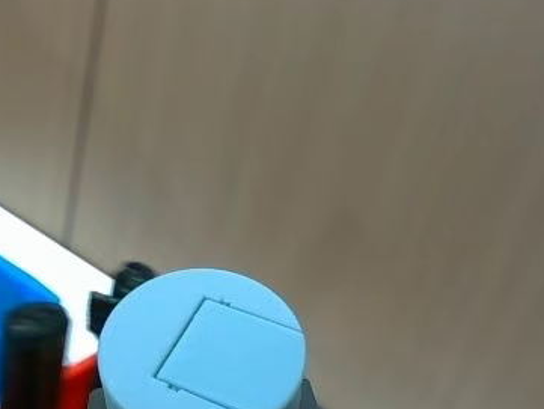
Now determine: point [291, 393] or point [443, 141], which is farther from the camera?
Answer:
Point [443, 141]
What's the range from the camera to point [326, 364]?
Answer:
57.9 centimeters
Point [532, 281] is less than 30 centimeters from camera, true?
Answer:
No
